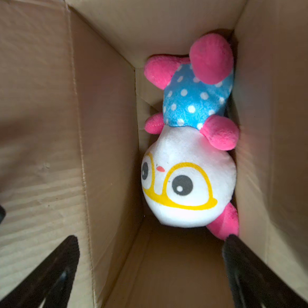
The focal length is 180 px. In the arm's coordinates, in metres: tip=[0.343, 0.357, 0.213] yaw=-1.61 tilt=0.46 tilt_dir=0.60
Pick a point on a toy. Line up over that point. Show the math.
Toy: pixel (186, 188)
Going straight down, the gripper lands at: (172, 186)
Gap right in the picture ≈ 0.014 m
Gap up in the picture ≈ 0.000 m
Picture right, in the arm's axes = (cos(yaw), sin(yaw)) = (cos(-1.61), sin(-1.61)) = (-0.039, -0.999)
Picture up, in the arm's axes = (-sin(yaw), cos(yaw)) = (0.999, -0.039)
Move = gap right * picture right + gap up * picture up = 0.014 * (-0.039, -0.999) + 0.000 * (0.999, -0.039) = (-0.001, -0.014) m
Target = tip + move = (0.343, 0.357) + (-0.001, -0.014) = (0.342, 0.343) m
Length of the move = sqrt((-0.001)^2 + (-0.014)^2) = 0.014 m
Lined up already (within 0.02 m)? 0.014 < 0.02, so yes
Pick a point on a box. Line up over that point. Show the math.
Box: pixel (36, 128)
Going straight down, the gripper lands at: (172, 186)
Gap right in the picture ≈ -0.080 m
Gap up in the picture ≈ 0.058 m
Picture right, in the arm's axes = (cos(yaw), sin(yaw)) = (cos(-1.61), sin(-1.61)) = (-0.039, -0.999)
Picture up, in the arm's axes = (-sin(yaw), cos(yaw)) = (0.999, -0.039)
Move = gap right * picture right + gap up * picture up = -0.080 * (-0.039, -0.999) + 0.058 * (0.999, -0.039) = (0.061, 0.078) m
Target = tip + move = (0.343, 0.357) + (0.061, 0.078) = (0.404, 0.435) m
Length of the move = sqrt(0.061^2 + 0.078^2) = 0.099 m
Lined up already (within 0.02 m)? 0.099 >= 0.02, so no
